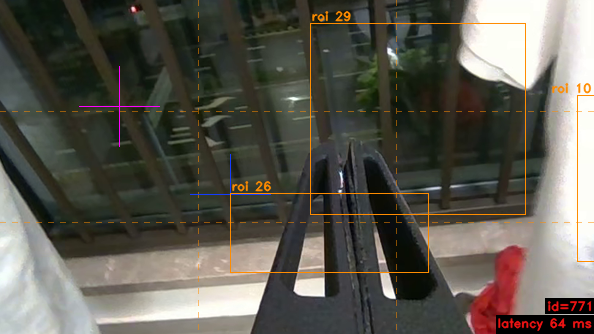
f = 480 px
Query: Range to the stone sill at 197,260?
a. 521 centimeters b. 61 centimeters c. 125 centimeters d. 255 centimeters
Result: c
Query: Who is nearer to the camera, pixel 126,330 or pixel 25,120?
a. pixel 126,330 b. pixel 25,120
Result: b
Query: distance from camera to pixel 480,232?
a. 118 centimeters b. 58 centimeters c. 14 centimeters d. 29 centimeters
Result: a
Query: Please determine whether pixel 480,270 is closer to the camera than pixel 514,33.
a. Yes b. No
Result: b
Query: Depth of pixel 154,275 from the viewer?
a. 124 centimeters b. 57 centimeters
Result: a
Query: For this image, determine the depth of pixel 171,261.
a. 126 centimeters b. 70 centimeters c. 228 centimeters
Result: a
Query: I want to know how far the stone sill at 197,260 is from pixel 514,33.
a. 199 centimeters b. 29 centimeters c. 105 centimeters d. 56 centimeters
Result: c
